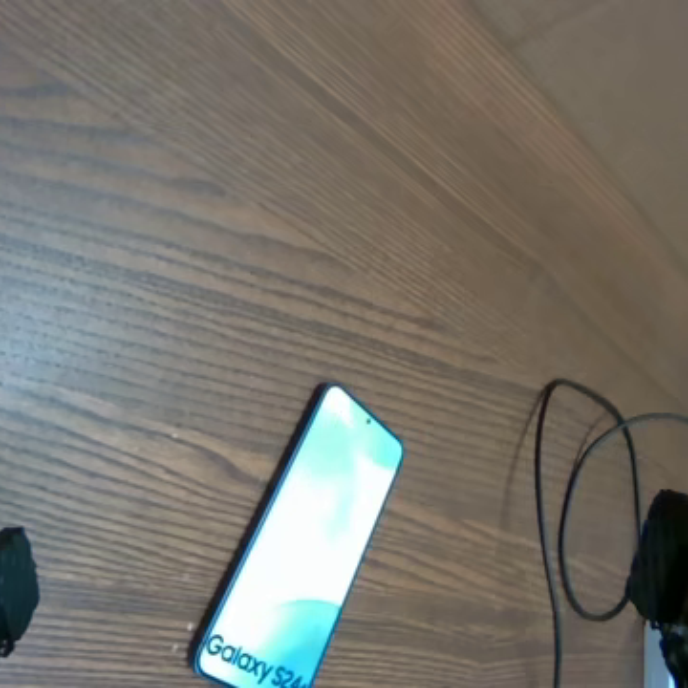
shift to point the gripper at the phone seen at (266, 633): 22 millimetres to the left / 186 millimetres down.
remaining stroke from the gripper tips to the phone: 138 millimetres.
